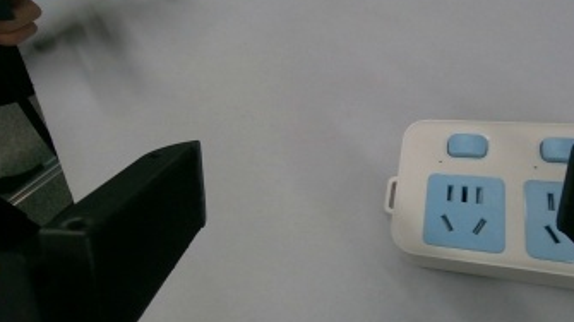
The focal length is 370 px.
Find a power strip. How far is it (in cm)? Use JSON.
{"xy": [472, 194], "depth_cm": 16.9}
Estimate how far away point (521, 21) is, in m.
0.246
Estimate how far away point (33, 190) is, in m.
1.232
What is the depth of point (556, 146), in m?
0.169
